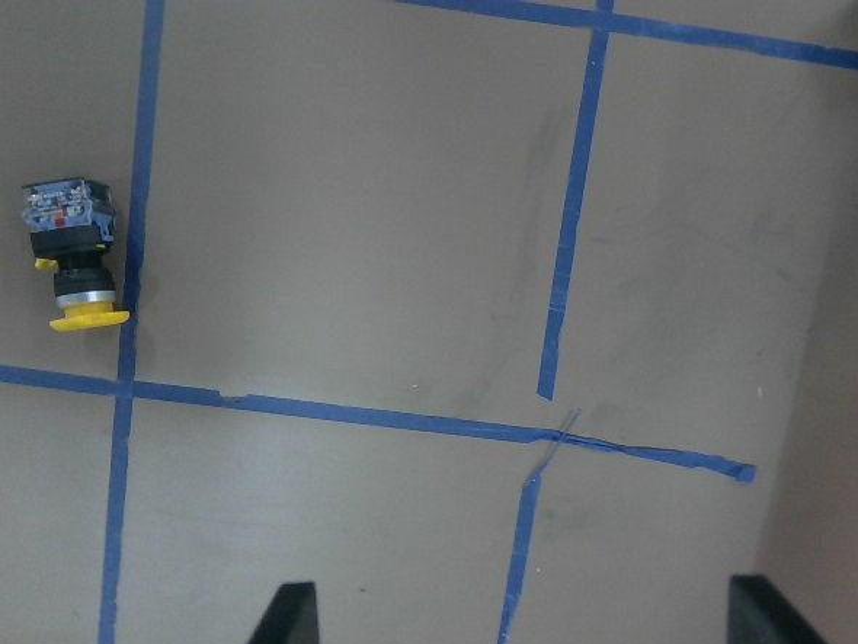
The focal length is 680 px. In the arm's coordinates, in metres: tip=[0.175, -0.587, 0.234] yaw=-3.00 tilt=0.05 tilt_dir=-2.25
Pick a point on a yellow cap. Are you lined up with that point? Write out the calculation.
Yellow cap: pixel (82, 316)
Spot straight below the gripper: (478, 420)
Offset right in the image ≈ -0.207 m
Offset up in the image ≈ 0.068 m
Image right, in the arm's axes = (cos(yaw), sin(yaw)) = (cos(-3.00), sin(-3.00)) = (-0.990, -0.141)
Image up, in the arm's axes = (-sin(yaw), cos(yaw)) = (0.141, -0.990)
Move = offset right × image right + offset up × image up = -0.207 × (-0.990, -0.141) + 0.068 × (0.141, -0.990) = (0.215, -0.038) m
Goal = tip + move = (0.175, -0.587) + (0.215, -0.038) = (0.390, -0.625) m
Distance to move = √(0.215² + (-0.038)²) = 0.218 m
Lined up (within 0.02 m)? 0.218 ≥ 0.02, so no
